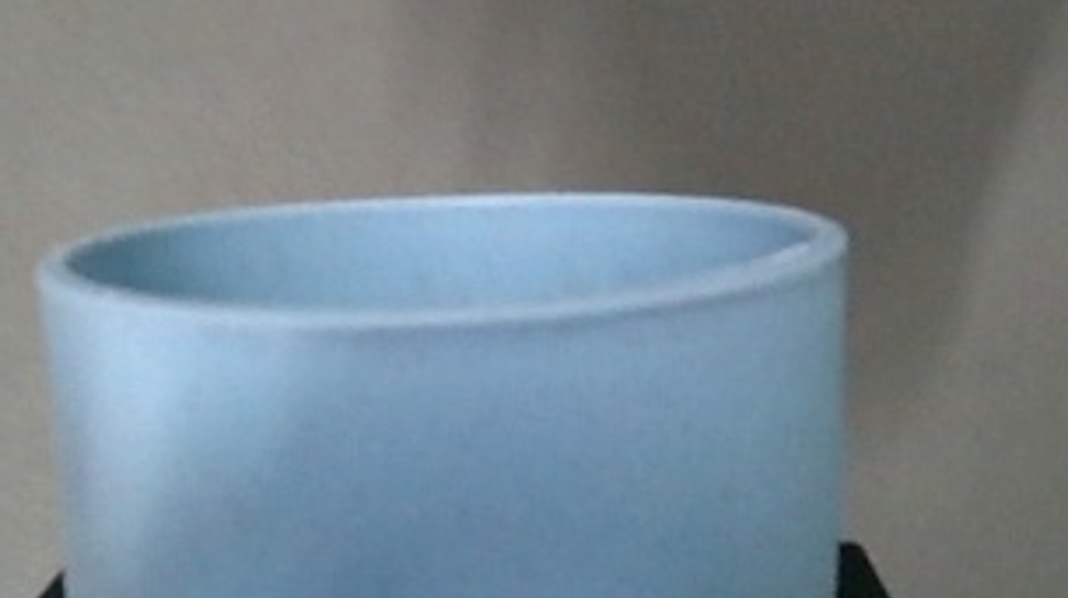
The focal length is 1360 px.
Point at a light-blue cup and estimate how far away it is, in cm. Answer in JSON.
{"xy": [453, 487], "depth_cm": 9.7}
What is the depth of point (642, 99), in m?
0.225
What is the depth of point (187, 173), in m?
0.230
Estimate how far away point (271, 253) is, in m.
0.155
